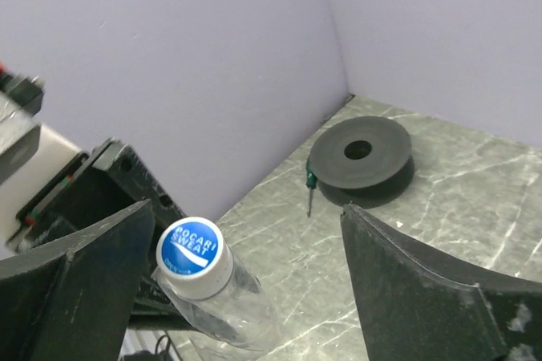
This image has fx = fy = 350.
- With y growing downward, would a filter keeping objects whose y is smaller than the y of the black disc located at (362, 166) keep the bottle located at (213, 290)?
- No
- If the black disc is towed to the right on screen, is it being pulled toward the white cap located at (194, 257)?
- No
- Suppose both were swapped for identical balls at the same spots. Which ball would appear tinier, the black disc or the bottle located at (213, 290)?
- The black disc
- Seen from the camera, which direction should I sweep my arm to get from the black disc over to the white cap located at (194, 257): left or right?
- Left
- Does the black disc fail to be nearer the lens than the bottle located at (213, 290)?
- Yes
